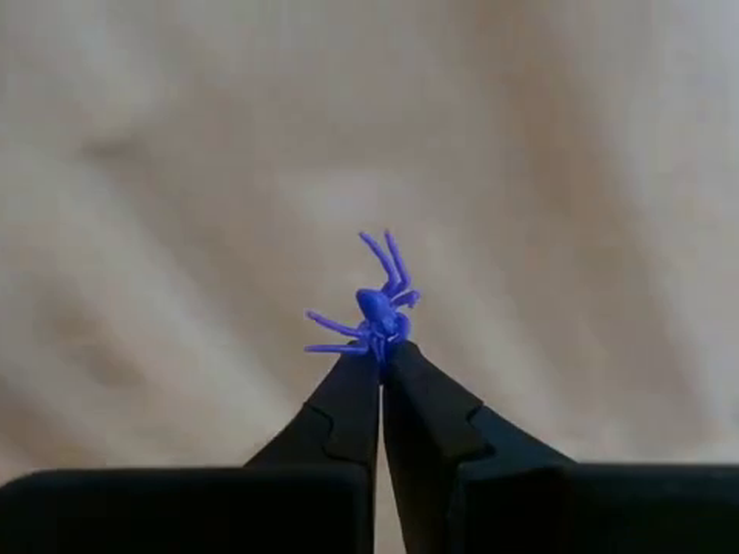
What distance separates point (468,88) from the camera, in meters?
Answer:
0.167 m
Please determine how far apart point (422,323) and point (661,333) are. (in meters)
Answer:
0.102 m
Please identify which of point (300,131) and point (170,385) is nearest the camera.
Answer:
point (300,131)
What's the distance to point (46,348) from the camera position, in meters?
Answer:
0.202 m
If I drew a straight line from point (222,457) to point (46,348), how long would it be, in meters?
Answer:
0.094 m
